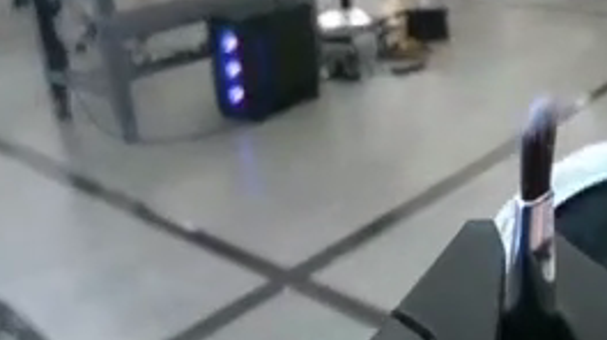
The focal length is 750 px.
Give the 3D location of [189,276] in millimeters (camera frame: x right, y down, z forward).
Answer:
(-320, 313, 2304)

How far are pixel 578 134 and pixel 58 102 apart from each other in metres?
2.492

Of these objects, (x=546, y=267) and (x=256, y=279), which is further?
(x=256, y=279)

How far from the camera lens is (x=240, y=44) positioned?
3386 mm

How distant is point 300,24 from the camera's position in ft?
11.621

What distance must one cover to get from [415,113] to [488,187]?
0.854 meters

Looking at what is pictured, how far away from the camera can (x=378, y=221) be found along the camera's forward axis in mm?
2483

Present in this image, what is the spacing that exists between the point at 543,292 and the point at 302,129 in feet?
10.783

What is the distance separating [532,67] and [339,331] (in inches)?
94.53

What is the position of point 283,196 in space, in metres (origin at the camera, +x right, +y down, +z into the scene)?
(-0.057, 0.093, 2.744)

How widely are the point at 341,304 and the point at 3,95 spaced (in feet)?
9.357

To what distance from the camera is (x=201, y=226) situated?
2604 mm

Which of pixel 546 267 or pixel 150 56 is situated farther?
pixel 150 56

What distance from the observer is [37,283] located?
7.786 ft

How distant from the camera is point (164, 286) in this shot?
2280mm

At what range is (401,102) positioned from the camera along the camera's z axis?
3.555 metres

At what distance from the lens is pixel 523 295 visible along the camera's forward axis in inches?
3.32

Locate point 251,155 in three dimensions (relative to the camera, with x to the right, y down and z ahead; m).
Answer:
(-0.197, -0.064, 3.162)

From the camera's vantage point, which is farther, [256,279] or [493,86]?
[493,86]

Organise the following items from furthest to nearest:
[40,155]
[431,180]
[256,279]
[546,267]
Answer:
[40,155]
[431,180]
[256,279]
[546,267]

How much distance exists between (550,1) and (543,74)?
162.9 cm

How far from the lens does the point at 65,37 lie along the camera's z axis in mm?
3821

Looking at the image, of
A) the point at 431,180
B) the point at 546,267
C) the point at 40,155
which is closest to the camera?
the point at 546,267
